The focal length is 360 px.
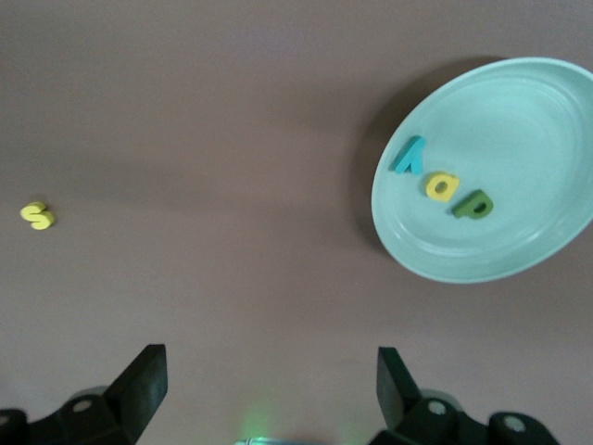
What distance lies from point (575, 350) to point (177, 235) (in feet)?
1.598

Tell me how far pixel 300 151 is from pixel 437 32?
0.435 ft

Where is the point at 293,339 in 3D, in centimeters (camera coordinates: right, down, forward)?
(-0.7, 13.6, 42.0)

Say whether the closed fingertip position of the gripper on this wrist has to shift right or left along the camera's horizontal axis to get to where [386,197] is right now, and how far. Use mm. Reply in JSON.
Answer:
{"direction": "right", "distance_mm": 87}

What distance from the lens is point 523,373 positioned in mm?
456

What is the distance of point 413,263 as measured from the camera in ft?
1.106

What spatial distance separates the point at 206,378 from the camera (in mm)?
456

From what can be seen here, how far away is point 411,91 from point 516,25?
0.082 metres

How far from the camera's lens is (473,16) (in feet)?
0.821

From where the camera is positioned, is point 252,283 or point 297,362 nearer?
point 252,283

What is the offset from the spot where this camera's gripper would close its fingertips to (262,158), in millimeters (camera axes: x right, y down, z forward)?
(-20, -115, 140)

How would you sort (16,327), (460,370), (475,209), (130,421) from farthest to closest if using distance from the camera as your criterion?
(460,370), (16,327), (475,209), (130,421)

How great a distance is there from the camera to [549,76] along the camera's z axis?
0.258 m

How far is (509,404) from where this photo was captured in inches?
19.30

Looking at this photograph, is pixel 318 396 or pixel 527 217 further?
pixel 318 396

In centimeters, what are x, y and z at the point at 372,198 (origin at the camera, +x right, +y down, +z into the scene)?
(6.1, -2.1, 29.4)

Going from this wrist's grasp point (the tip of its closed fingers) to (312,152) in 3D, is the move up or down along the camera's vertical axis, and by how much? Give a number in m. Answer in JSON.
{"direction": "up", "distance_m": 0.120}

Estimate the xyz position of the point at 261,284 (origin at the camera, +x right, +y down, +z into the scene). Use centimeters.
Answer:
(-3.9, 6.3, 37.5)

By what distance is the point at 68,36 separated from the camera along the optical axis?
0.254 metres

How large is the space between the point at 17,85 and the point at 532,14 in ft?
1.253

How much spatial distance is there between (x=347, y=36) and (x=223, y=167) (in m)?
0.141

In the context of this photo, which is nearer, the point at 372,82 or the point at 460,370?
the point at 372,82

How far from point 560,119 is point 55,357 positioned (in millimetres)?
579

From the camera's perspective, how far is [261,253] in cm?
35.5

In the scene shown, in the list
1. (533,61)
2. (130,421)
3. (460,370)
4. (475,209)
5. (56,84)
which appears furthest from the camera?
(460,370)

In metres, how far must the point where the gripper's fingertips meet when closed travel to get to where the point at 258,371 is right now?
0.315

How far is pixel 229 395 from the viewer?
1.558 feet
